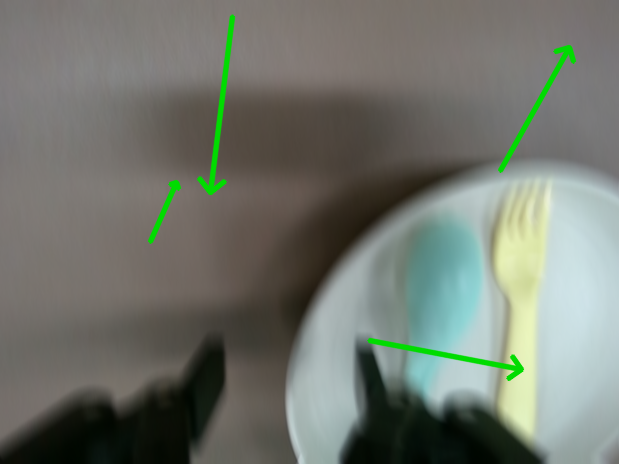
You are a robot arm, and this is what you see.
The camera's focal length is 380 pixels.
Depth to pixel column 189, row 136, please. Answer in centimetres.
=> It's roughly 15.1 cm from the lens.
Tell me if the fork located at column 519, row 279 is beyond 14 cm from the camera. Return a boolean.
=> True
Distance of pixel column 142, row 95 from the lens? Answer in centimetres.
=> About 14.4 cm from the camera.
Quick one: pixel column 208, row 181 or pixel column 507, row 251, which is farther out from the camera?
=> Probably pixel column 507, row 251.
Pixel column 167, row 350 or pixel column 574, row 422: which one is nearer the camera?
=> Pixel column 167, row 350 is closer to the camera.
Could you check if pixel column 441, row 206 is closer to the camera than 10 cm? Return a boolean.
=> False
